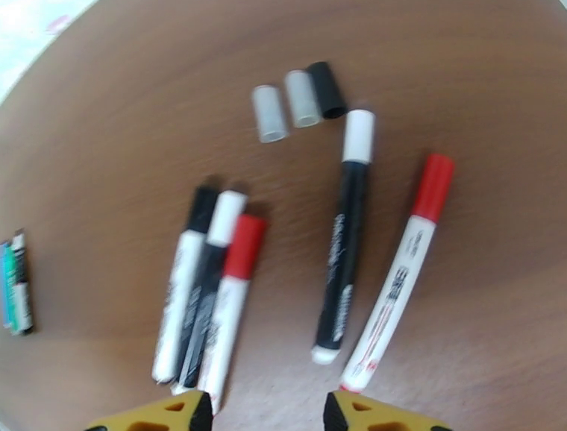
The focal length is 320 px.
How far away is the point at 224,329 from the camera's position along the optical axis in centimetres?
18.0

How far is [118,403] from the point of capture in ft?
0.718

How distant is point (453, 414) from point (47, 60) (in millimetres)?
656

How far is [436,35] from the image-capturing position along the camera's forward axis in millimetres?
175

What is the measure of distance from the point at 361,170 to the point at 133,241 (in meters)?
0.176

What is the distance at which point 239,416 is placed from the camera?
0.185 m

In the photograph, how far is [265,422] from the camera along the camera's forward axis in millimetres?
179

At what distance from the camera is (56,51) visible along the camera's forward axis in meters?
0.333

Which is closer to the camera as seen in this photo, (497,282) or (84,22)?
(497,282)

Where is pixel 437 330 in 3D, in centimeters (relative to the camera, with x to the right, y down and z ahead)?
(9.0, 6.5, 15.7)

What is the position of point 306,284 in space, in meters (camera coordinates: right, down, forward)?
(0.013, 0.041, 0.184)

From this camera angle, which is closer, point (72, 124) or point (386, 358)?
point (386, 358)

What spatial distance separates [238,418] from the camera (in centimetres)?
18.5

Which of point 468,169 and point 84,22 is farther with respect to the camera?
point 84,22

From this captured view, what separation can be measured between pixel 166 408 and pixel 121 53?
0.331 metres

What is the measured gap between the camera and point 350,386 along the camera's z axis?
15.4cm

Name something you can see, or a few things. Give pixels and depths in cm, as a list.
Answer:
- black loose cap [327,98]: 17.9 cm
- white cap [227,210]: 18.9 cm
- red cap [244,244]: 18.3 cm

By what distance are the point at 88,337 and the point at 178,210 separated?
0.160 meters
